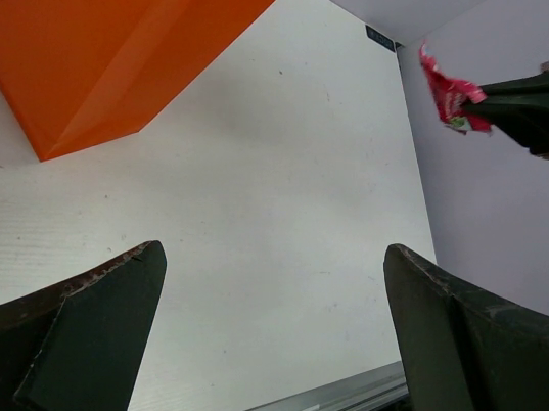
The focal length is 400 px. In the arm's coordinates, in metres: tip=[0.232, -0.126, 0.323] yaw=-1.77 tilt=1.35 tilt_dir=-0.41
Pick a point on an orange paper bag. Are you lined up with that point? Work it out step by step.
Orange paper bag: pixel (88, 51)
Spot straight below the gripper: (49, 317)
Offset right in the image: about -0.052 m (as if seen from straight overhead; perspective puts the point's pixel right of the landing spot)
Offset up in the image: about 0.148 m
Image right, in the arm's axes = (cos(yaw), sin(yaw)) = (cos(-1.77), sin(-1.77)) = (-0.198, -0.980)
Image up, in the arm's axes = (-sin(yaw), cos(yaw)) = (0.980, -0.198)
Move = offset right * image right + offset up * image up = -0.052 * (-0.198, -0.980) + 0.148 * (0.980, -0.198) = (0.155, 0.022) m
Target = tip + move = (0.232, -0.126) + (0.155, 0.022) = (0.387, -0.104) m
Distance to move = sqrt(0.155^2 + 0.022^2) = 0.157 m
Lined up (within 0.02 m)? 0.157 >= 0.02, so no
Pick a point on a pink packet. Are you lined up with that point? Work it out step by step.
Pink packet: pixel (452, 92)
Spot straight below the gripper: (49, 317)
Offset right in the image: about 0.162 m
Offset up in the image: about 0.149 m
Image right, in the arm's axes = (cos(yaw), sin(yaw)) = (cos(-1.77), sin(-1.77)) = (-0.198, -0.980)
Image up, in the arm's axes = (-sin(yaw), cos(yaw)) = (0.980, -0.198)
Move = offset right * image right + offset up * image up = 0.162 * (-0.198, -0.980) + 0.149 * (0.980, -0.198) = (0.114, -0.188) m
Target = tip + move = (0.232, -0.126) + (0.114, -0.188) = (0.346, -0.314) m
Distance to move = sqrt(0.114^2 + (-0.188)^2) = 0.220 m
Lined up (within 0.02 m)? 0.220 >= 0.02, so no
